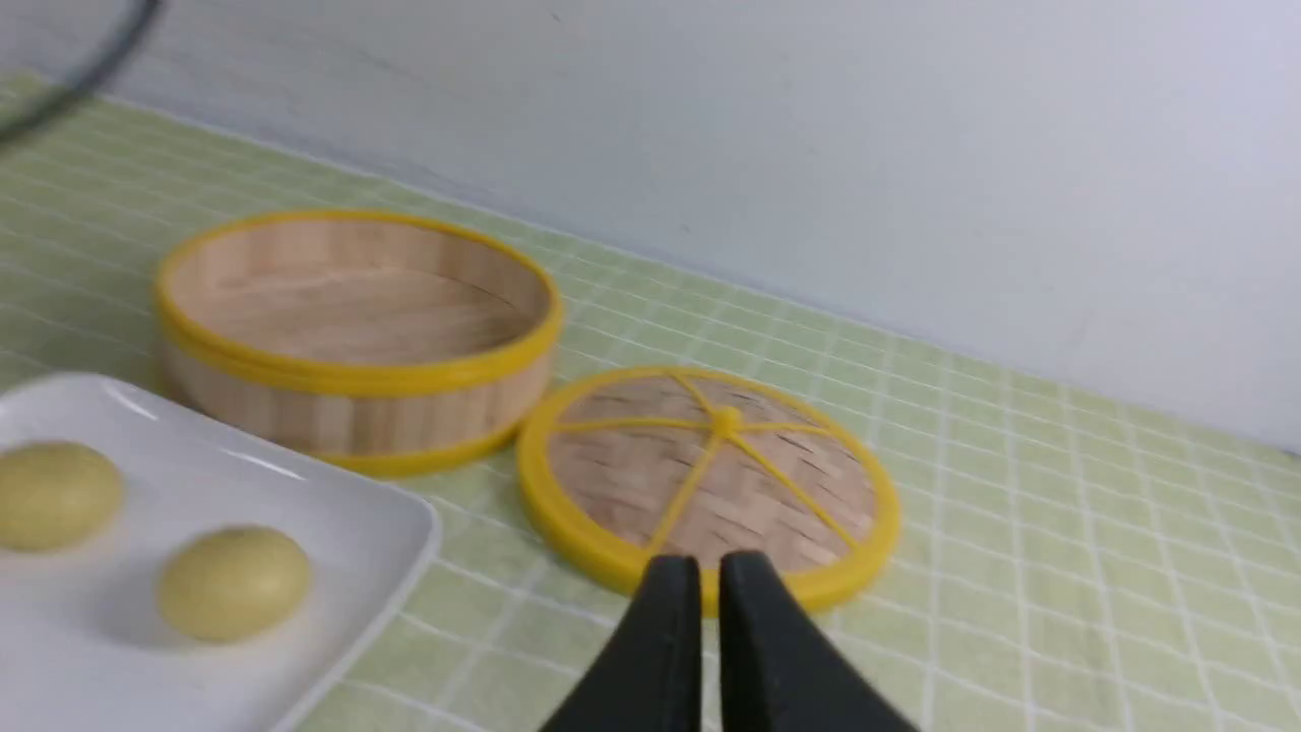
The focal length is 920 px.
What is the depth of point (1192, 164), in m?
0.662
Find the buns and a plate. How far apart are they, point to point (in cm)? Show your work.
Buns: pixel (55, 493), depth ~ 37.0 cm
Plate: pixel (335, 520), depth ~ 43.8 cm
Difference across the image ~ 9.0 cm
Depth difference = 43.8 - 37.0 = 6.8 cm
Total distance = sqrt(difference across the image**2 + depth difference**2) = sqrt(9.0**2 + 6.8**2) = 11.3 cm
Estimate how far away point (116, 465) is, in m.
0.441
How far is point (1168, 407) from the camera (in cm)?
75.0
